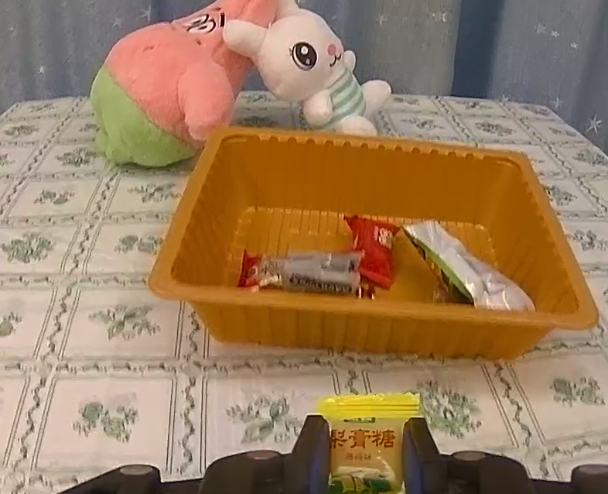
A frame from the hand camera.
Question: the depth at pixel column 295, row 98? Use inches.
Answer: Seen from the camera, pixel column 295, row 98 lies at a depth of 22.5 inches.

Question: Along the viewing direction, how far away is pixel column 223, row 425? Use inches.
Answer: From the viewpoint of this photo, pixel column 223, row 425 is 12.6 inches away.

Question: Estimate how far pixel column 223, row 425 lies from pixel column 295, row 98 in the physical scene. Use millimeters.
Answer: The real-world distance between pixel column 295, row 98 and pixel column 223, row 425 is approximately 356 millimeters.

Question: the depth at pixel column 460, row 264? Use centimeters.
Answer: From where the picture was taken, pixel column 460, row 264 is about 39.5 centimeters away.

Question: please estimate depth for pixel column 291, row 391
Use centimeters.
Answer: Along the camera's viewing axis, pixel column 291, row 391 is 34.4 centimeters out.

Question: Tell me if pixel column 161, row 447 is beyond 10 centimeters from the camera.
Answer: yes

